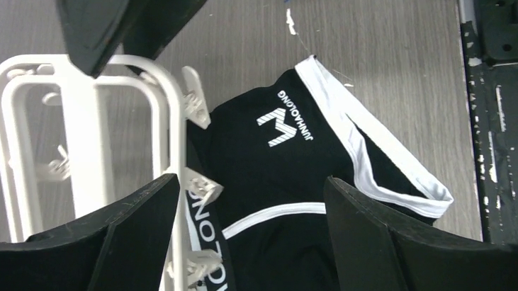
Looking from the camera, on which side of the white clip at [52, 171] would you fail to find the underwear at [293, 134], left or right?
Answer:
Left
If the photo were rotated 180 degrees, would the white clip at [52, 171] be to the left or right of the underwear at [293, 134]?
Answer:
Right
